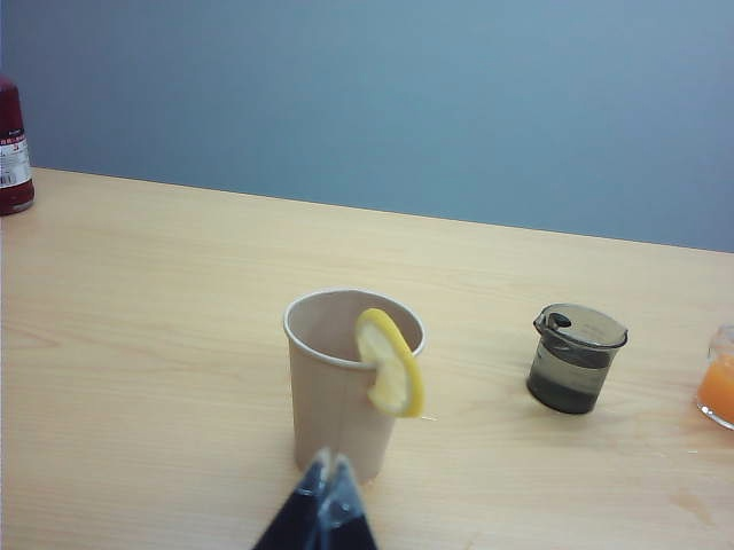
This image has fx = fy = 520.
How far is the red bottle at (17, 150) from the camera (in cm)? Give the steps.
Actual size ≈ 12.9 cm
Edge pixels: (17, 87), (17, 211)
Size in pixels = 211 − 87 = 124 px
Distance from the camera = focal length × actual size ÷ size in pixels = 520 × 12.9 ÷ 124 = 54.1 cm
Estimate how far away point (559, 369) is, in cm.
36.7
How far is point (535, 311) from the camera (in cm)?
51.5
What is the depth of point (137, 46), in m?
0.648
